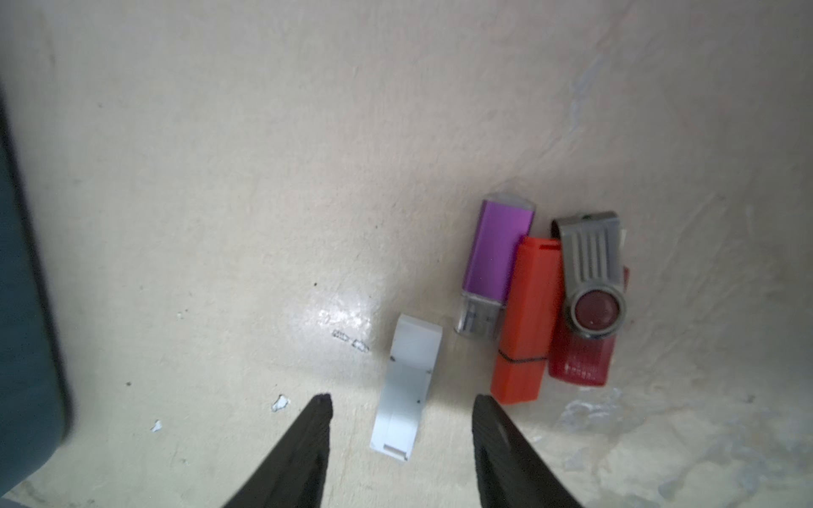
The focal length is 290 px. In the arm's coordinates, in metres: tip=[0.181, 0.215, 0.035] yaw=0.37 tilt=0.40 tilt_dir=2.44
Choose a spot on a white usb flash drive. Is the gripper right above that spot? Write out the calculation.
White usb flash drive: at (407, 386)
Where the gripper would land: (413, 381)
Error right in the picture ≈ -0.002 m
Error up in the picture ≈ -0.002 m
Picture right, in the arm's axes = (cos(yaw), sin(yaw)) = (cos(0.37), sin(0.37)) = (0.932, 0.362)
Picture up, in the arm's axes = (-sin(yaw), cos(yaw)) = (-0.362, 0.932)
Move = error right * picture right + error up * picture up = -0.002 * (0.932, 0.362) + (-0.002) * (-0.362, 0.932) = (-0.001, -0.003) m
Target = tip + move = (0.181, 0.215) + (-0.001, -0.003) = (0.180, 0.212) m
Length of the move = sqrt((-0.001)^2 + (-0.003)^2) = 0.003 m
Lined up (within 0.02 m)? 0.003 < 0.02, so yes
